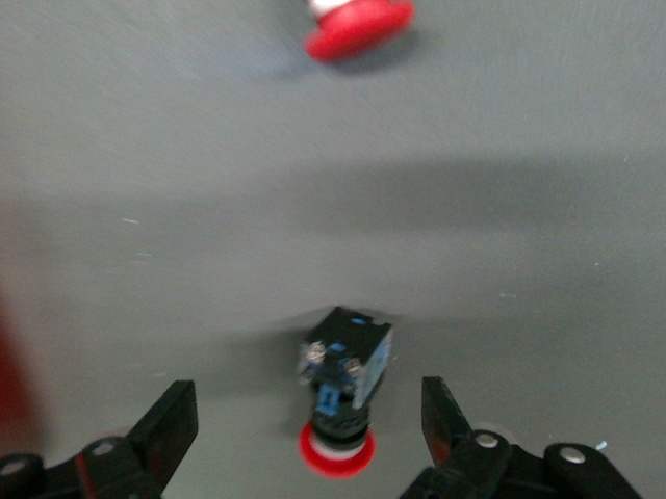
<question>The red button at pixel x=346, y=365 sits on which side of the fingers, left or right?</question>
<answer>right</answer>
